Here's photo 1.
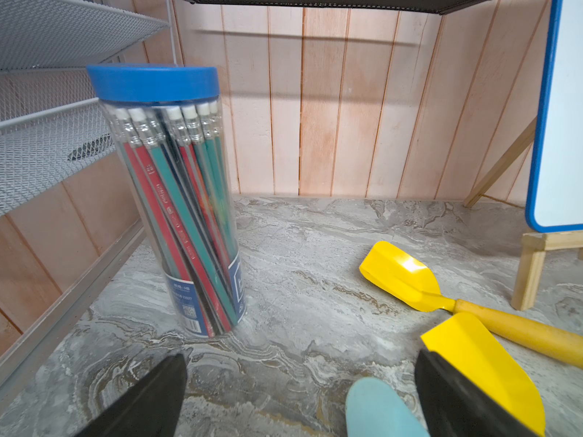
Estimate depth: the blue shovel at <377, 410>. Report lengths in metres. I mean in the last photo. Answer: 0.167 metres
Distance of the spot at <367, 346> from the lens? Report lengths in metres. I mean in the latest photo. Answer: 0.223 metres
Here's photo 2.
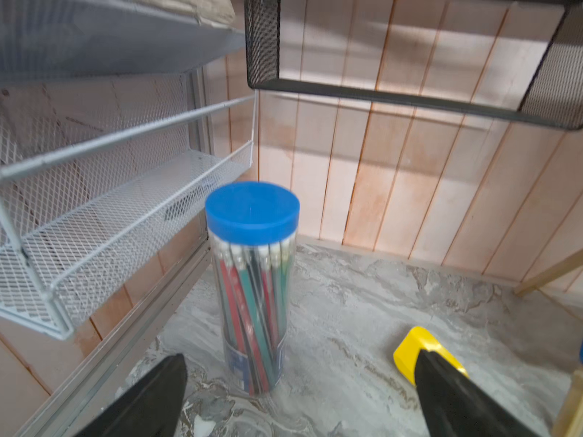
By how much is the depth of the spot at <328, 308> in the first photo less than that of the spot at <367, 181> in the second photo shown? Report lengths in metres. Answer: 0.177 metres
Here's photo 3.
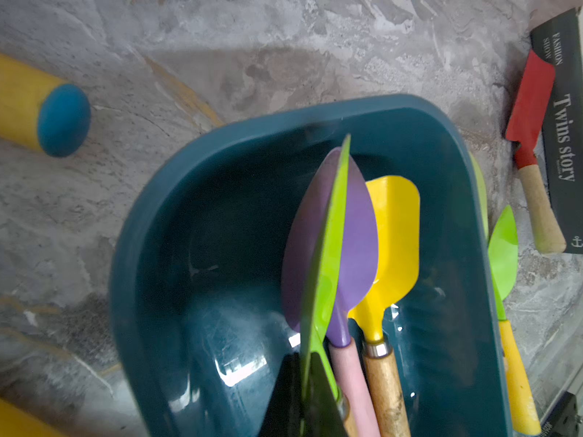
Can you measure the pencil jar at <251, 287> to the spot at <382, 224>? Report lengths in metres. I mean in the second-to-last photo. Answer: 0.354 metres
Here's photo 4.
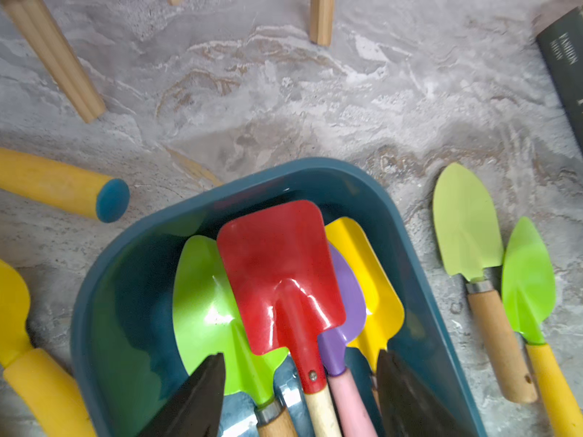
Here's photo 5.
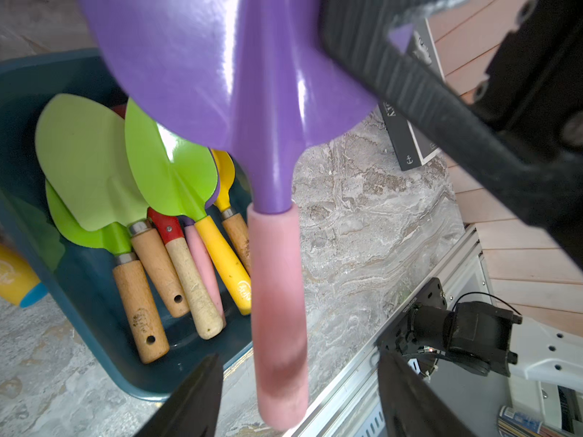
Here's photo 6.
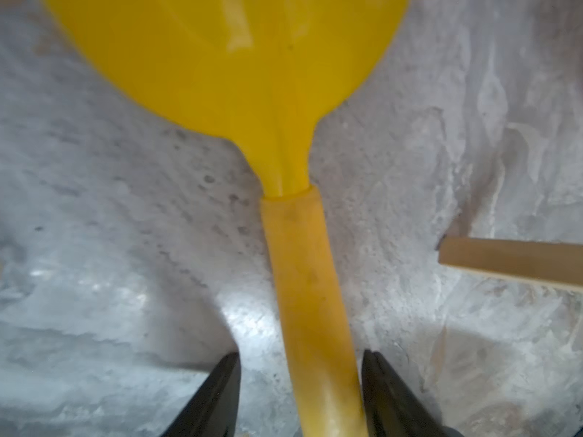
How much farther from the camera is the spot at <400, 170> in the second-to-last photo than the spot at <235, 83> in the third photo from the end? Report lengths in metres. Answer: 0.263 metres
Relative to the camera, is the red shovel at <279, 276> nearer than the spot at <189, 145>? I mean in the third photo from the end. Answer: Yes
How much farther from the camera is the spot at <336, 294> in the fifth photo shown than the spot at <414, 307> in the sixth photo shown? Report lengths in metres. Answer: 0.243 metres
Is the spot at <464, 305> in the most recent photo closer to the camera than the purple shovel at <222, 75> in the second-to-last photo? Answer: No
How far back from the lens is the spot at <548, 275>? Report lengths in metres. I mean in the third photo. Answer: 0.320 metres
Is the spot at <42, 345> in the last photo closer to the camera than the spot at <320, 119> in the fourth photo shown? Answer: Yes
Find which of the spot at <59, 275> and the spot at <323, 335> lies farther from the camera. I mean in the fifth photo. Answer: The spot at <323, 335>
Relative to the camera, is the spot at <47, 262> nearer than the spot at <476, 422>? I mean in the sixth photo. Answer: Yes
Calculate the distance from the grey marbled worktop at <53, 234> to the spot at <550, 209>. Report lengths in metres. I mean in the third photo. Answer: 0.393 metres
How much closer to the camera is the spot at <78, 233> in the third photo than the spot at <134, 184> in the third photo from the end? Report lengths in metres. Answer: 0.060 metres
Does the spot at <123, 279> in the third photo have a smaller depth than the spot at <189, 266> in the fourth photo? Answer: Yes
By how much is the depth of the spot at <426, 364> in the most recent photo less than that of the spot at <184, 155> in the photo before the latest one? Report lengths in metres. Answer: 0.091 metres
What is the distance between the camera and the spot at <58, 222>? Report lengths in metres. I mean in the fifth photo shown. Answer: 0.197 metres
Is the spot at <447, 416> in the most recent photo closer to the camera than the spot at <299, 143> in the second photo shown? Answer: Yes
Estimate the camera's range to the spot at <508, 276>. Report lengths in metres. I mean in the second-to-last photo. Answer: 0.572 metres
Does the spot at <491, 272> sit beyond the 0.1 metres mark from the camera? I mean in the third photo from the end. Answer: Yes
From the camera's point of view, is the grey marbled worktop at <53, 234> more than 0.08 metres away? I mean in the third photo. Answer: Yes
